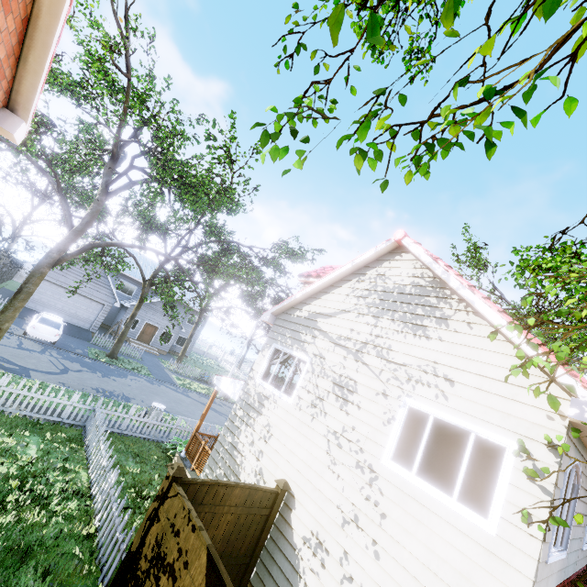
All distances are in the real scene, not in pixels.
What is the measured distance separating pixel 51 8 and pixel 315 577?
10.2m

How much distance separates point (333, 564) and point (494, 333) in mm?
5311

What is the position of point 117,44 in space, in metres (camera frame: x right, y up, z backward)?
(-5.28, 7.48, -8.82)

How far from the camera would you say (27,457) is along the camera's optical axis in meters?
7.73

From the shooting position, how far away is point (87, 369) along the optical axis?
17438 millimetres

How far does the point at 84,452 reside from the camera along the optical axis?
9.10 metres

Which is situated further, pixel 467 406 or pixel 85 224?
pixel 85 224

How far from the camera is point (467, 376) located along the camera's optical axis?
562cm

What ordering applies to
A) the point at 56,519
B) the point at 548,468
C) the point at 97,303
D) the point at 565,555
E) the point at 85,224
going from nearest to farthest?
the point at 548,468 → the point at 565,555 → the point at 56,519 → the point at 85,224 → the point at 97,303

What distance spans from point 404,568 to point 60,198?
16.0m

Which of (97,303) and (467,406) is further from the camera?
(97,303)

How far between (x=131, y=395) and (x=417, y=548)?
53.2 feet

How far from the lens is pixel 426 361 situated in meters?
6.29

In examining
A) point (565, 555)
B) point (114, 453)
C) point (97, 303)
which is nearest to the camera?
point (565, 555)

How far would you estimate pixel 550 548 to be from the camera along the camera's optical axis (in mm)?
4289

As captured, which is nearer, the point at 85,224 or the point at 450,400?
the point at 450,400

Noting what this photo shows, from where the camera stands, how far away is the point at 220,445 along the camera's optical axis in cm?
954

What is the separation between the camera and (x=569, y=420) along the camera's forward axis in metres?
4.43

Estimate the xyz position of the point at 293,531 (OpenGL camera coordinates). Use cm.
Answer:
(-1, -529, -652)

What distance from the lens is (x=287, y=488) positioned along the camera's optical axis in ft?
22.5

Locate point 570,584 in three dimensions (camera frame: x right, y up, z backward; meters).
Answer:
(5.41, -5.68, -5.72)

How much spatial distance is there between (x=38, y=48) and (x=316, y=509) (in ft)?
31.1

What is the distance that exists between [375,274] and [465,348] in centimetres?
323
